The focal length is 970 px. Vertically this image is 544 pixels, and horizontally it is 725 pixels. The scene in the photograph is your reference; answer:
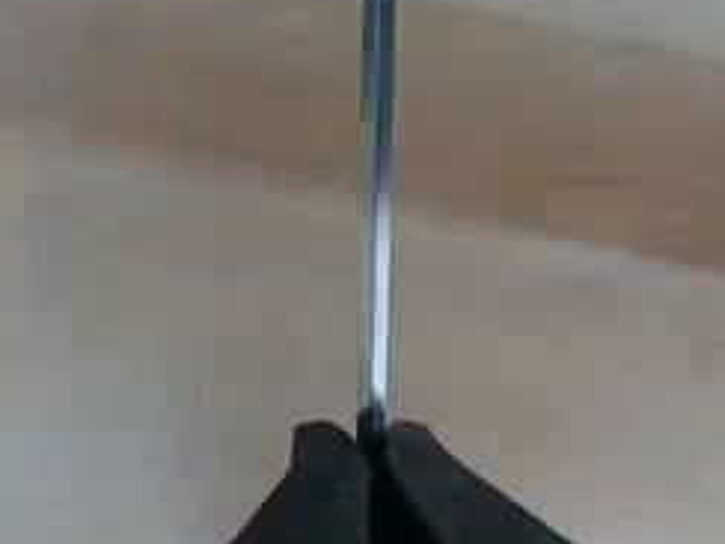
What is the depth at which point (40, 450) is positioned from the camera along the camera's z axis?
14.2 centimetres

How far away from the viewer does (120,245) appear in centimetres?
13.0

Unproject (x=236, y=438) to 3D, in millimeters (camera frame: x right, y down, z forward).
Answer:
(-19, 25, 141)

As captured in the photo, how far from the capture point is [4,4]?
0.118 metres

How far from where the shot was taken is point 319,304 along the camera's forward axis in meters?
0.133

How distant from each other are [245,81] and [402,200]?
0.026 m

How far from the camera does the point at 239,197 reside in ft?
0.418

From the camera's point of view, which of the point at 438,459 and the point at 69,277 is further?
the point at 69,277

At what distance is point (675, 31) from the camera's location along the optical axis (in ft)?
0.393

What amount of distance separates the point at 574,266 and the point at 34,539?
93 mm

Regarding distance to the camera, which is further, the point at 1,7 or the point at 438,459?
the point at 1,7

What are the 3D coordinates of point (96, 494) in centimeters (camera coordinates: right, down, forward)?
(-4.1, 3.4, 14.5)

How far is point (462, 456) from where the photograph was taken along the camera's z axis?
0.141m

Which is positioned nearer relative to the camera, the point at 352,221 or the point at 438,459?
the point at 438,459

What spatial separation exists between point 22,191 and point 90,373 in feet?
0.092

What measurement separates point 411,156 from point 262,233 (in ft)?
0.073

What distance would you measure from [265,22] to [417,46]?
1.9 centimetres

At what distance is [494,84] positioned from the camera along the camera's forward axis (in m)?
0.122

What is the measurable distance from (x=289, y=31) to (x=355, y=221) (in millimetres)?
26

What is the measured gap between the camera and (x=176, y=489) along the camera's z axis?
14.4 cm

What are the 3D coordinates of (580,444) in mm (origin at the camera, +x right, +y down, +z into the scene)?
(31, 25, 140)
